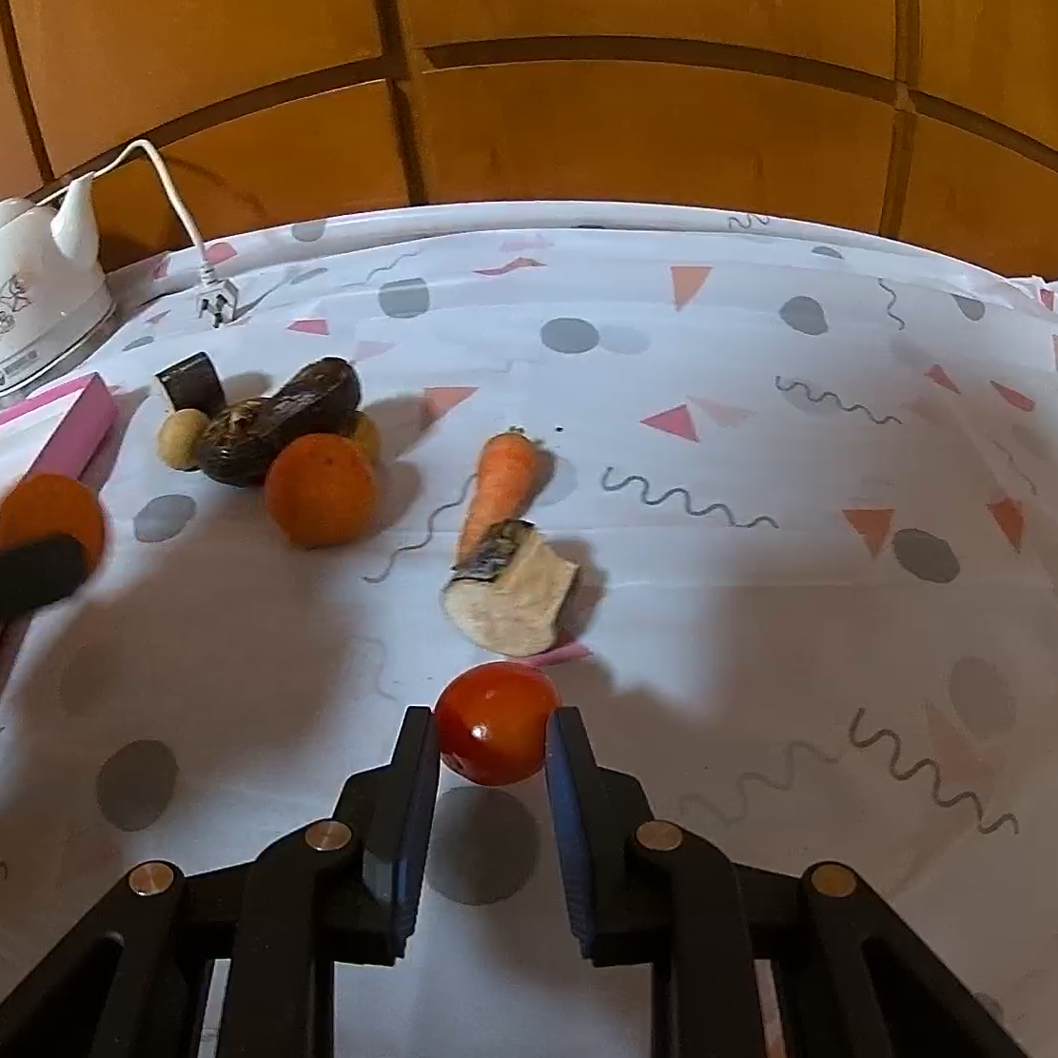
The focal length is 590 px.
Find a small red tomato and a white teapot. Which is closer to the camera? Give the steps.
Small red tomato: at (499, 741), depth ~ 12.3 cm
White teapot: at (24, 294), depth ~ 31.7 cm
Depths: 12.3 < 31.7
Answer: small red tomato
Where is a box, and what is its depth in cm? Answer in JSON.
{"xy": [29, 437], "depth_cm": 29.2}
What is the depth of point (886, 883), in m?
0.110
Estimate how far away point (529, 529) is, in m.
0.161
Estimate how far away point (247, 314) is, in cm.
36.7
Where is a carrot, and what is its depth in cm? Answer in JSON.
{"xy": [501, 484], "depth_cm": 20.4}
